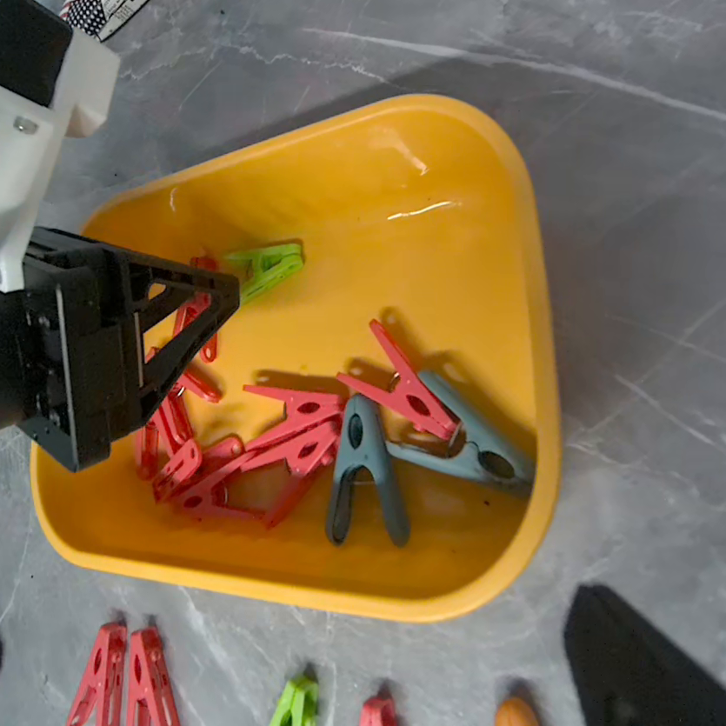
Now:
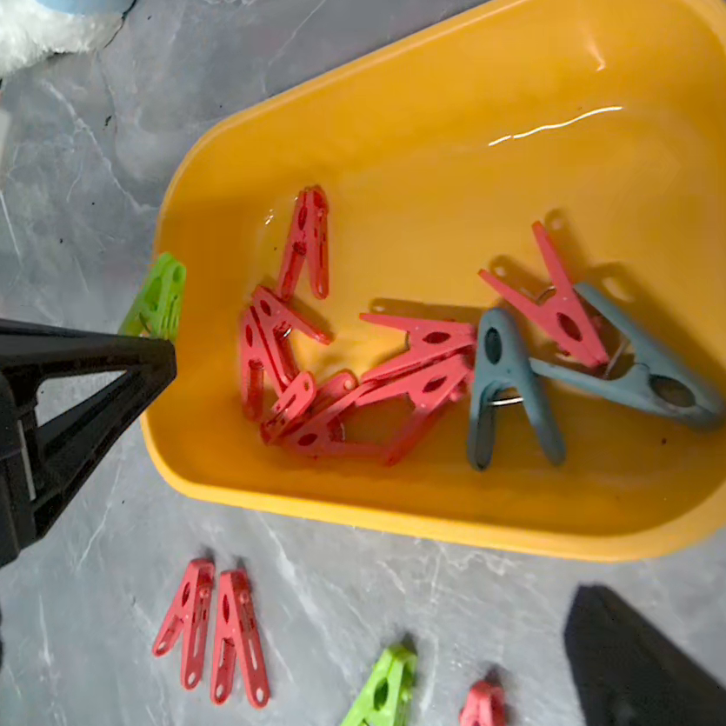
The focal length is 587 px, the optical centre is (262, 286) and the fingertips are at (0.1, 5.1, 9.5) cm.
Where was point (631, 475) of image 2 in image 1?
[462, 531]
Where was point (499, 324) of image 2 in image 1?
[360, 409]
